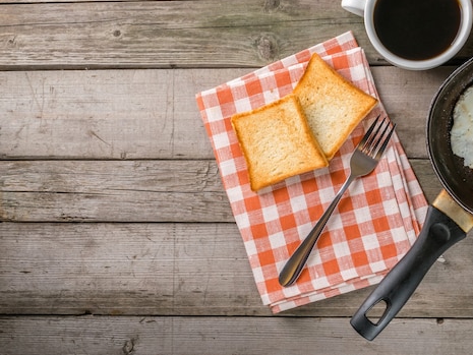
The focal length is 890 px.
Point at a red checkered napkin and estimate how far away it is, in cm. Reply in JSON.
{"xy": [310, 193], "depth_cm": 90.3}
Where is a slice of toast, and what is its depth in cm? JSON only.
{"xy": [331, 104], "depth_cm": 89.0}
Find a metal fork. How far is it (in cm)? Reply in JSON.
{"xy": [356, 170], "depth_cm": 88.7}
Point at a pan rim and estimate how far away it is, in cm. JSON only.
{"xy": [463, 73], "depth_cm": 85.7}
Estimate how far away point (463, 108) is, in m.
0.875
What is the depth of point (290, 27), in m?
0.918
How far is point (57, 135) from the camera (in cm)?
93.7
